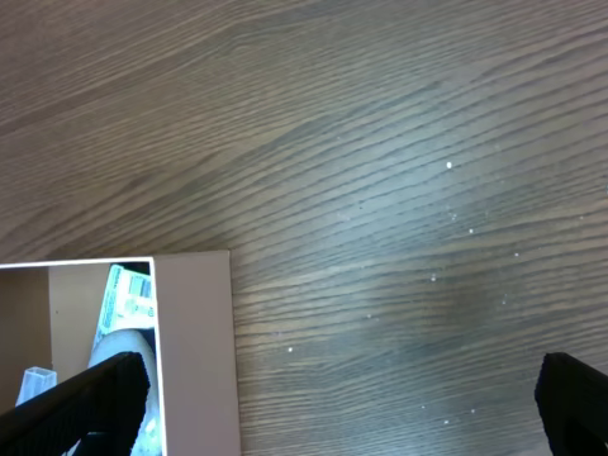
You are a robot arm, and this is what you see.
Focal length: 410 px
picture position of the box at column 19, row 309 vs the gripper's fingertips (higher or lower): higher
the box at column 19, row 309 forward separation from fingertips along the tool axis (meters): 0.234
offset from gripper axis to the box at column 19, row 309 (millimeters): 291 to the left, then 153 down
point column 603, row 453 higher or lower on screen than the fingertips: lower
